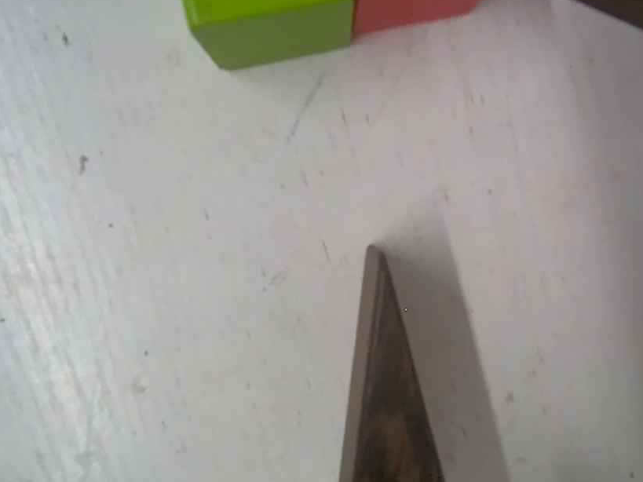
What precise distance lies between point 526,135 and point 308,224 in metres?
0.06

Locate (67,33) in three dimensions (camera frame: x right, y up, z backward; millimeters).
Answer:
(-55, 43, -127)

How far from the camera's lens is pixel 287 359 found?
130 mm

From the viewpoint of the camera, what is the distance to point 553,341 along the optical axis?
130mm

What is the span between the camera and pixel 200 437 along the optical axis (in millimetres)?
131

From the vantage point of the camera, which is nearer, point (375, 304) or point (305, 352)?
point (375, 304)

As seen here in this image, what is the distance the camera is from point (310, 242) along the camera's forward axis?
0.423 ft

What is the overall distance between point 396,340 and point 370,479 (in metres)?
0.03

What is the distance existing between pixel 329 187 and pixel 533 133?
5.2 cm

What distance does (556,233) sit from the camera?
129 millimetres

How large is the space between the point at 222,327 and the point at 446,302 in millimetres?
55

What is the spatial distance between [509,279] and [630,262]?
3.3 centimetres

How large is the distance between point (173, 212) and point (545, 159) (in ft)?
0.30

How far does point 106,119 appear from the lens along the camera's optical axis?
128 mm

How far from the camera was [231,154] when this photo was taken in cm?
12.8

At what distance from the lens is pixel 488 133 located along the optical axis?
0.13 m

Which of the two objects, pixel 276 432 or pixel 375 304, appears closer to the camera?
pixel 375 304

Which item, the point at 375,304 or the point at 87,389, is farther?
the point at 87,389

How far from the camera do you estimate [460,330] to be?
0.13m

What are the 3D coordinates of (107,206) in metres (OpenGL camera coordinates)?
(-0.048, 0.007, -0.129)

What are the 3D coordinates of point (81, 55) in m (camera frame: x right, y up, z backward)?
(-0.053, 0.039, -0.128)
